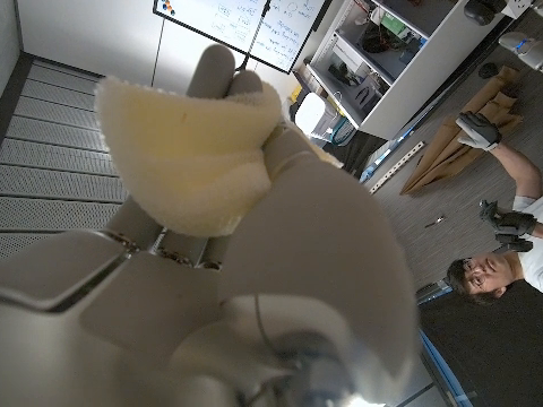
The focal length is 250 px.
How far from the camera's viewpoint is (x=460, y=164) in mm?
1735

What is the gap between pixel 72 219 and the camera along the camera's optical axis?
1283 mm

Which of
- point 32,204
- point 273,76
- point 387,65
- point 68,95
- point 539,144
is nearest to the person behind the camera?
point 32,204

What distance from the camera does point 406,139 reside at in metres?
2.164

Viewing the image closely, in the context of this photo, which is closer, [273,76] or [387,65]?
[387,65]

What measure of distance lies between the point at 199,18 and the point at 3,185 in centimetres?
153.8

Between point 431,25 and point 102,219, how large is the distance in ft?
8.107

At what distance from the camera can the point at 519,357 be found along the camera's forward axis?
149.5 cm

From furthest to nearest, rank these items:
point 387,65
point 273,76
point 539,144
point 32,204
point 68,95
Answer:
point 273,76 > point 387,65 > point 68,95 > point 539,144 > point 32,204

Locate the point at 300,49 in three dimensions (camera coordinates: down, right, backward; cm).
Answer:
(-119.1, 23.5, -214.0)

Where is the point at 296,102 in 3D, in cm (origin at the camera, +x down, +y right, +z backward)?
(-95.4, 25.3, -260.1)

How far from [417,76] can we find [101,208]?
2.180m

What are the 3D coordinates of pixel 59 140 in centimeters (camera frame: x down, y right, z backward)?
(-36.3, -133.4, -151.9)

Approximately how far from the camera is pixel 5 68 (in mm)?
1528

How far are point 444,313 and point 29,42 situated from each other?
3.455 metres

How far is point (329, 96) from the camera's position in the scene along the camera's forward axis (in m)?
2.242

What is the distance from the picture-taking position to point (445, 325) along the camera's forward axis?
5.781ft

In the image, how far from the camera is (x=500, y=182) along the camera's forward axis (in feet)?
5.356

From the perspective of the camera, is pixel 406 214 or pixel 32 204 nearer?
pixel 32 204

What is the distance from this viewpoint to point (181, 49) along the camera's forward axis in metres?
2.112

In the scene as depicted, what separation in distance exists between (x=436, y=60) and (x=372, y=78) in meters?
0.458

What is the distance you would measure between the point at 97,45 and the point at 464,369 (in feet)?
11.126

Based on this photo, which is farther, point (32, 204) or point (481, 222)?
point (481, 222)
